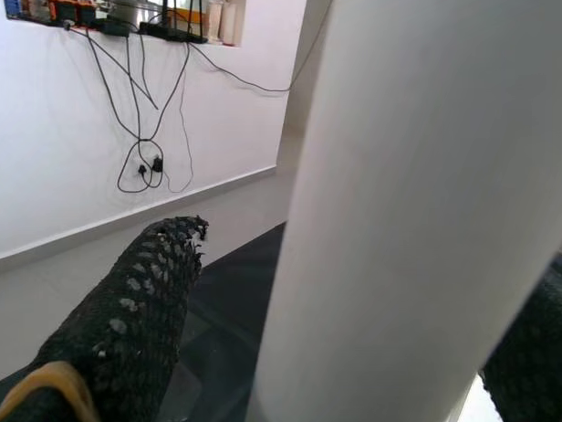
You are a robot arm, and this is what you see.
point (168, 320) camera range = 3 inches
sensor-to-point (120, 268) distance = 3 inches
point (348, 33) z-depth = 2 inches
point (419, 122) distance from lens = 2 inches
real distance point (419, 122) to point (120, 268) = 2 inches
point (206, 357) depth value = 14 inches
